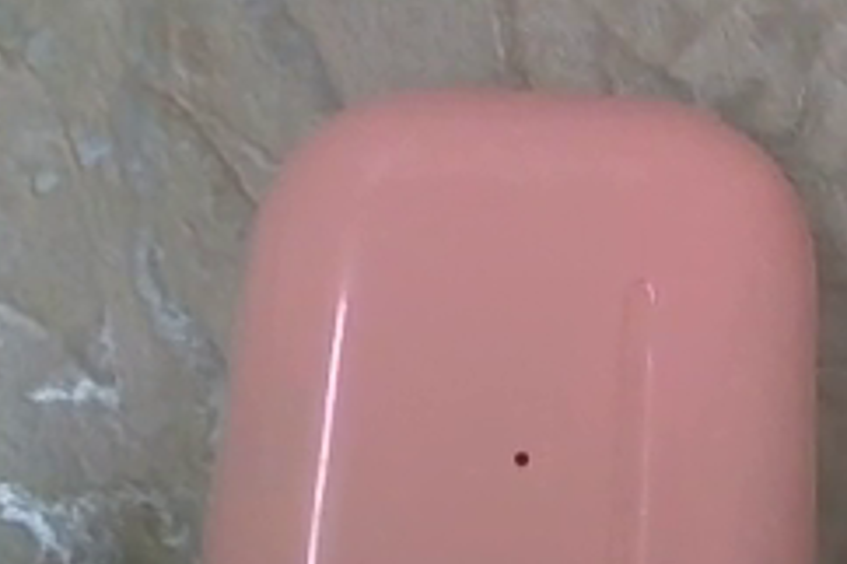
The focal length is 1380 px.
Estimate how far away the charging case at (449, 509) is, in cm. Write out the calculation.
True span ≈ 4.4 cm
Opposite edges: (208, 509), (813, 509)
Apparent span = 813 - 208 = 605 px
Depth = focal length × true span / apparent span = 1380 × 4.4 / 605 = 10.0 cm
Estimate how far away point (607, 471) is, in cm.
9.7
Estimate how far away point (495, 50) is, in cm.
12.9
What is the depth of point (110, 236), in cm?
12.0
